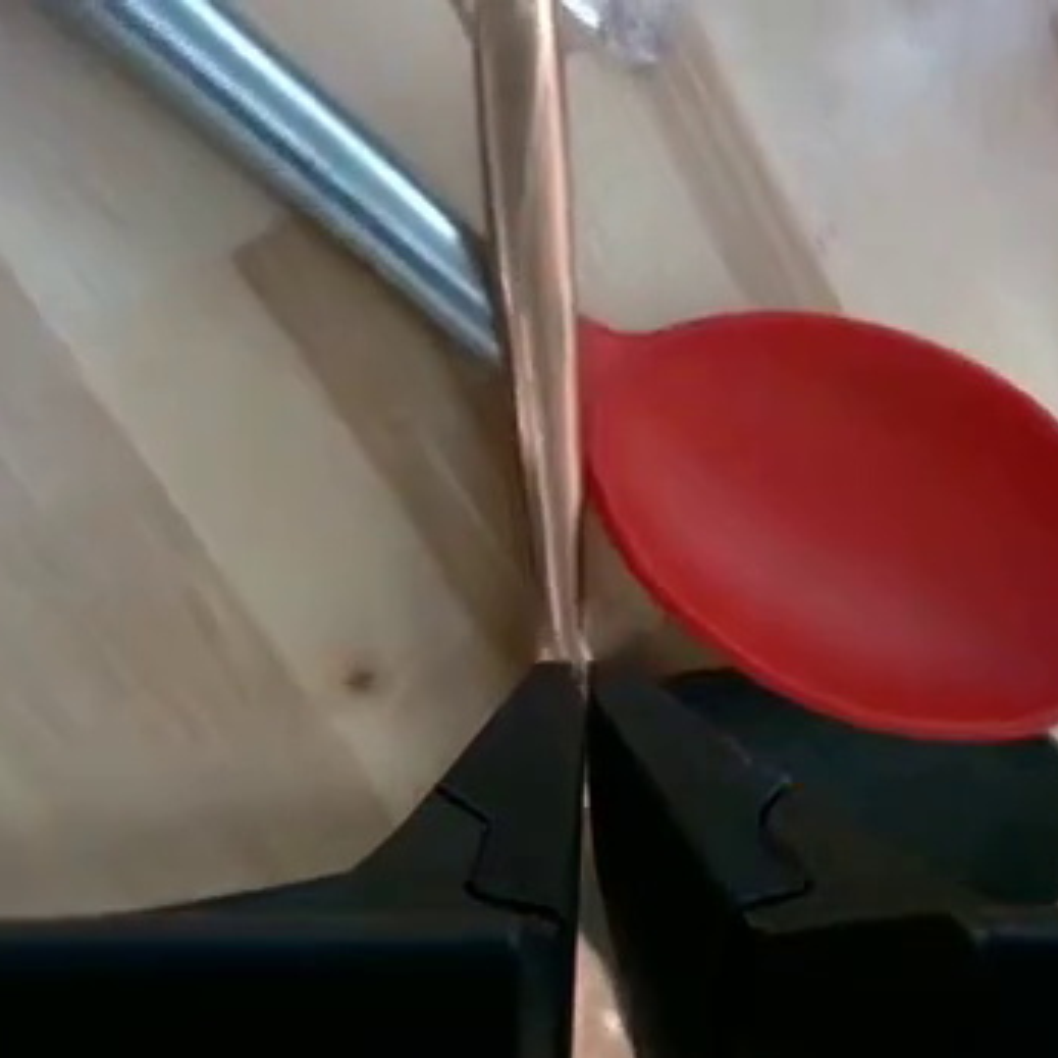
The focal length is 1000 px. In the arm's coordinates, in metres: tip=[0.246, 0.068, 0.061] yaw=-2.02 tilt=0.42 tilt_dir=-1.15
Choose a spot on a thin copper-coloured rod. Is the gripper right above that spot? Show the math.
Thin copper-coloured rod: at (551, 613)
Where the gripper would land: (450, 626)
Error right in the image: about 0.017 m
Error up in the image: about 0.003 m
Image right, in the arm's axes = (cos(yaw), sin(yaw)) = (cos(-2.02), sin(-2.02)) = (-0.434, -0.901)
Image up, in the arm's axes = (-sin(yaw), cos(yaw)) = (0.901, -0.434)
Move = error right * image right + error up * image up = 0.017 * (-0.434, -0.901) + 0.003 * (0.901, -0.434) = (-0.005, -0.017) m
New position = tip + move = (0.246, 0.068) + (-0.005, -0.017) = (0.241, 0.051) m
Distance to move = sqrt((-0.005)^2 + (-0.017)^2) = 0.018 m
Lined up (within 0.02 m)? 0.018 < 0.02, so yes
